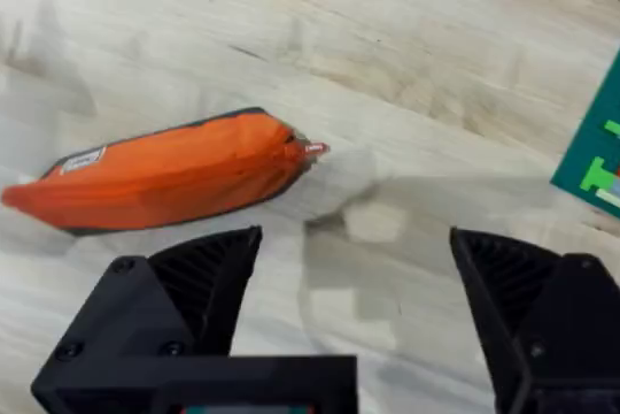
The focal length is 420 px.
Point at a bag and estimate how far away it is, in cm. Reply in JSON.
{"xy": [187, 173], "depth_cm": 31.6}
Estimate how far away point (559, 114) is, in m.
0.39
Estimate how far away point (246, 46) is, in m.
0.40
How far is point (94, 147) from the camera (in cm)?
40.3
